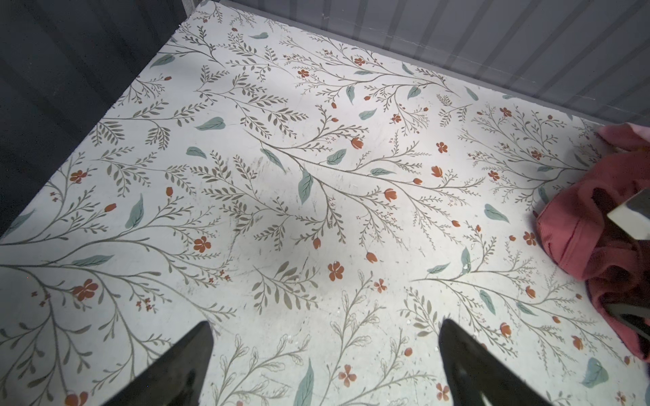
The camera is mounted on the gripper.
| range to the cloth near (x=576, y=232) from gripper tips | 32 cm. |
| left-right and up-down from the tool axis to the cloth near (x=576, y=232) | 28 cm right; 5 cm down. |
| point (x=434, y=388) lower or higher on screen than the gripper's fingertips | Lower. |
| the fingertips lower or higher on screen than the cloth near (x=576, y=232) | Lower. |
